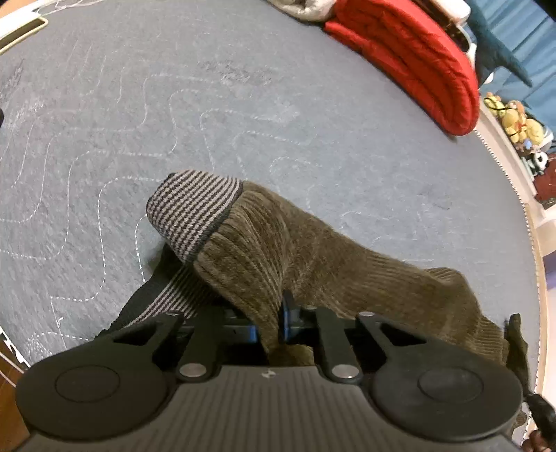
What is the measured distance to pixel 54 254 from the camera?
0.15m

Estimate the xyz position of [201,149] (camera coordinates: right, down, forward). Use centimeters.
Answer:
(-6.8, -8.3, 24.2)

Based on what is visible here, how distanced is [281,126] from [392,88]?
0.51 m

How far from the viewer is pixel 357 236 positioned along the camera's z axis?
29.0cm

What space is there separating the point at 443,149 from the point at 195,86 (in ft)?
2.09

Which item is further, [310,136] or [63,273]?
[310,136]

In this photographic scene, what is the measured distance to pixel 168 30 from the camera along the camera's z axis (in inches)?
12.56

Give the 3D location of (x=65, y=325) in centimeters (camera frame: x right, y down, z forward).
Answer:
(-14.4, 6.5, 13.2)

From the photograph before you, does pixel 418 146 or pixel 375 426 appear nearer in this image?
pixel 375 426

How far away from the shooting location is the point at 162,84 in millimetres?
259

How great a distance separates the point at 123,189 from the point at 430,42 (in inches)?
30.53

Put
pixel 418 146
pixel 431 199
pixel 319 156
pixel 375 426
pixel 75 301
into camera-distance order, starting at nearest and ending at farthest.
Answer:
pixel 375 426, pixel 75 301, pixel 319 156, pixel 431 199, pixel 418 146

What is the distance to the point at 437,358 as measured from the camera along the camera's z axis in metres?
0.06

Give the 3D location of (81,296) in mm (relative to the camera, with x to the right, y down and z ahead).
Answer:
(-134, 46, 146)

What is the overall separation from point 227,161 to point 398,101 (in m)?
0.57

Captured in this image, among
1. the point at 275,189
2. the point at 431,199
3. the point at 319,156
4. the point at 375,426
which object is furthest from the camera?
the point at 431,199

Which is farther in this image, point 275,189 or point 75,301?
point 275,189

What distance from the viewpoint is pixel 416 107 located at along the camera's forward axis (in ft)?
2.02

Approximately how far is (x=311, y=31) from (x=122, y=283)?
2.487 ft

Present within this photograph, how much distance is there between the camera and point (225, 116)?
0.28 meters

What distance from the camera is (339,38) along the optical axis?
23.35 inches

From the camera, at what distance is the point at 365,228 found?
0.30 metres

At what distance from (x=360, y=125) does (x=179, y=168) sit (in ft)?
1.08
